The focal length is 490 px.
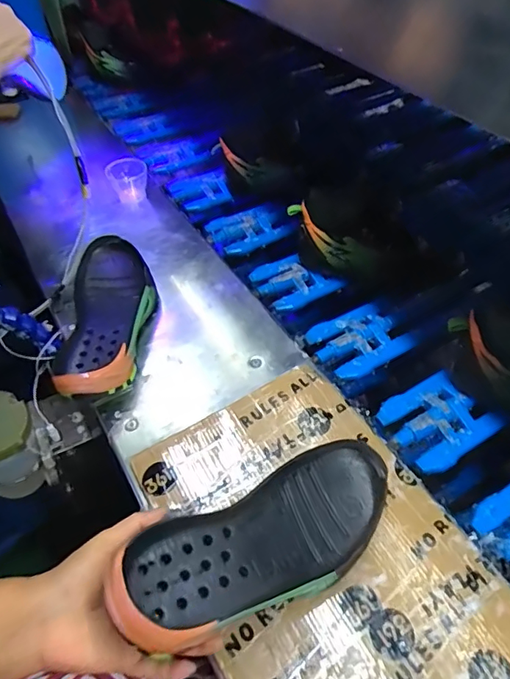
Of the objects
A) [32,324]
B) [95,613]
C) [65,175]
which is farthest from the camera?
[65,175]

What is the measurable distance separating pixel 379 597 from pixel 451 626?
0.058m

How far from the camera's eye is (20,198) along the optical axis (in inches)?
54.53

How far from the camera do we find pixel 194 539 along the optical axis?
380 mm

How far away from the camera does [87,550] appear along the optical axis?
369 mm

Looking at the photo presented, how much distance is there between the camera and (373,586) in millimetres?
421

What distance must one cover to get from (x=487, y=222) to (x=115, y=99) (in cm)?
84.4

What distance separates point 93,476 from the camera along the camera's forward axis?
1.005 metres

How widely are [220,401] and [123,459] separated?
0.115m

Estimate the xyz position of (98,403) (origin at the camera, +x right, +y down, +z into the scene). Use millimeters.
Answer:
(-172, 69, 548)

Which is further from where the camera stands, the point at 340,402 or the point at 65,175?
the point at 65,175

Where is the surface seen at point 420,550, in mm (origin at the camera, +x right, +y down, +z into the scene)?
(145, 183, 438)

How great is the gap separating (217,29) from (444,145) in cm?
80.0

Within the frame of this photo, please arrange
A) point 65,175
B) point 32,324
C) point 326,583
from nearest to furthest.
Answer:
point 326,583 < point 32,324 < point 65,175

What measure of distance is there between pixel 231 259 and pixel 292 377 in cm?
29.2

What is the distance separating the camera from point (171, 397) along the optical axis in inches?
21.64

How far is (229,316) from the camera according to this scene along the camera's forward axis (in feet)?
2.060

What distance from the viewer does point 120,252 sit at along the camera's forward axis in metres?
0.672

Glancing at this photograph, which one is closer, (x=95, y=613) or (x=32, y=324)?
(x=95, y=613)

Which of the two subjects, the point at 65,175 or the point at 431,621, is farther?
the point at 65,175

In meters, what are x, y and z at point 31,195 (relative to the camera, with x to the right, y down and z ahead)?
(-0.624, -0.405, 1.369)

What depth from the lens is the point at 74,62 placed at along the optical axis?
114.7 centimetres

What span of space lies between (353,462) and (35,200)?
1.258m
